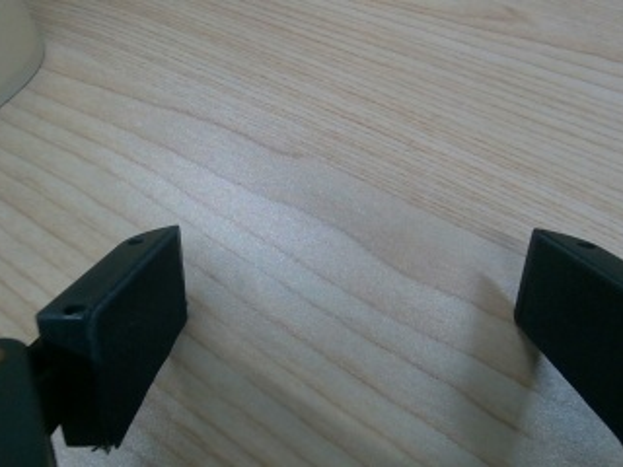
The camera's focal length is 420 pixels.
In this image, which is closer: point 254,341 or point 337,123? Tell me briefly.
Point 254,341, by the look of it.
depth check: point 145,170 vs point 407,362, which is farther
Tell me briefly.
I think point 145,170.
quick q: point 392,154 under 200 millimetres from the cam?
yes
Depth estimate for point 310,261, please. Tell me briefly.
107 millimetres, roughly.
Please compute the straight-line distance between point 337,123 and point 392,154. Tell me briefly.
I'd say 19 millimetres.
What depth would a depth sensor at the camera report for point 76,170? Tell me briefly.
That's 120 millimetres.
